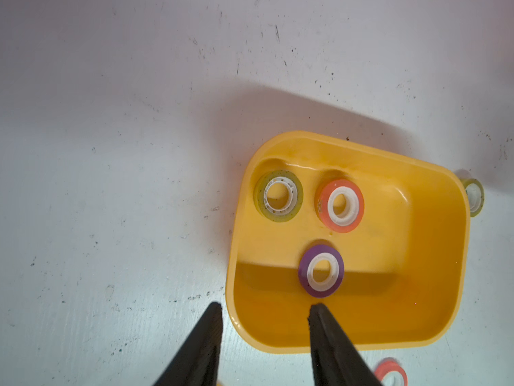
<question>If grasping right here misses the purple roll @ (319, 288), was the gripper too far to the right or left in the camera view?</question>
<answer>left</answer>
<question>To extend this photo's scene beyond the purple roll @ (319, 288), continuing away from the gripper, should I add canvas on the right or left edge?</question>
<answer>right</answer>
